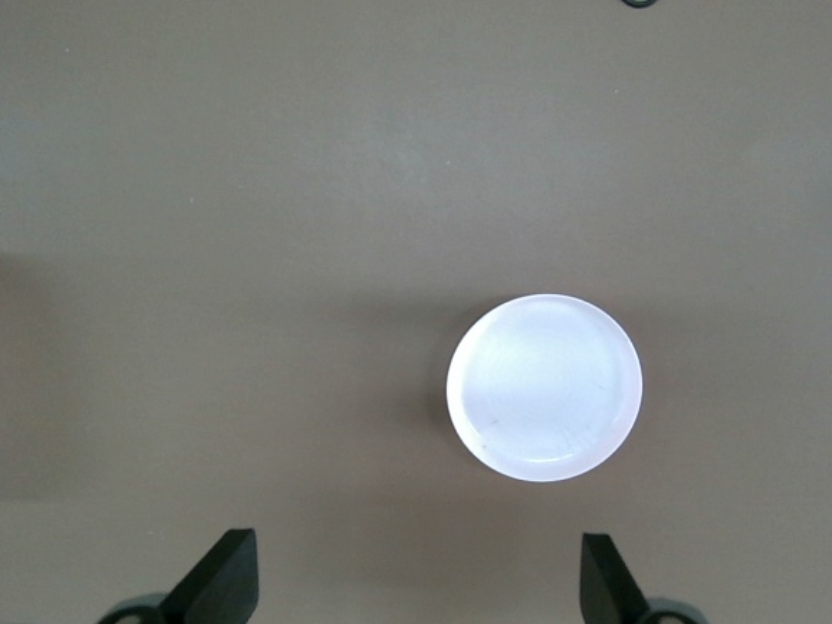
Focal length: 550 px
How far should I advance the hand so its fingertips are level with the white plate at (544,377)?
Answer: 375 mm.
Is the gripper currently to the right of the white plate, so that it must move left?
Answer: No.
